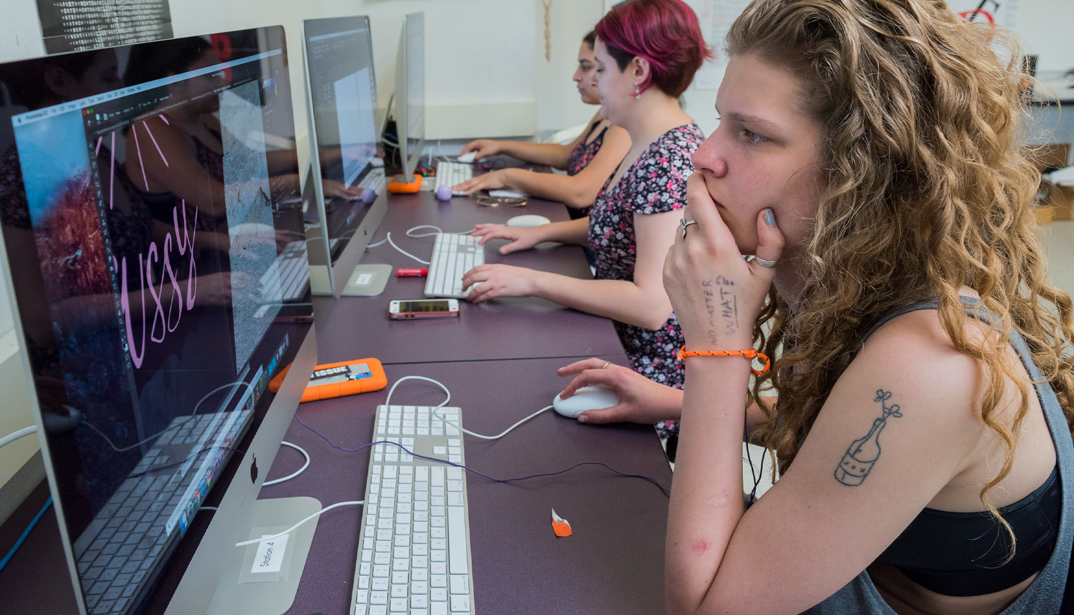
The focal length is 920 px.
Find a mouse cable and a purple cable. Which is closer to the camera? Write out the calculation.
Mouse cable: pixel (449, 400), depth ≈ 108.1 cm
Purple cable: pixel (481, 473), depth ≈ 94.8 cm
Comparison: 94.8 < 108.1
Closer to the camera: purple cable
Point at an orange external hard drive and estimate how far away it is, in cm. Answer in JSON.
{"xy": [339, 379], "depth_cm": 109.8}
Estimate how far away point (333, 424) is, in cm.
102.7
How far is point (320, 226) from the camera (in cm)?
124.5
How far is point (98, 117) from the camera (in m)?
0.58
